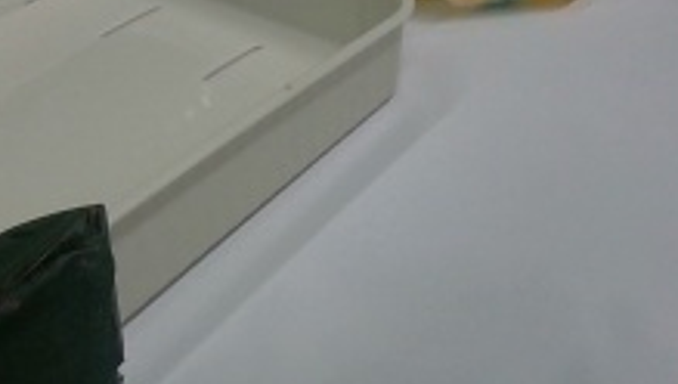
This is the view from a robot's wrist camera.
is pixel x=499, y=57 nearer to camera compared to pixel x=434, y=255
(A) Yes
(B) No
(B) No
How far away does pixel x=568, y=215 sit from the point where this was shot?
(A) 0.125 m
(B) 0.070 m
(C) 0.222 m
(C) 0.222 m
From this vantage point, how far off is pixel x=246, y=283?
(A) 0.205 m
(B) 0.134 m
(A) 0.205 m
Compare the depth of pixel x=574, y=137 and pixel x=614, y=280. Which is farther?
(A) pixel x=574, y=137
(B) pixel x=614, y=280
(A) pixel x=574, y=137
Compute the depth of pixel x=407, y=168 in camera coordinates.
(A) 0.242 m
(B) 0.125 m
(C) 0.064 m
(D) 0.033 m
(A) 0.242 m
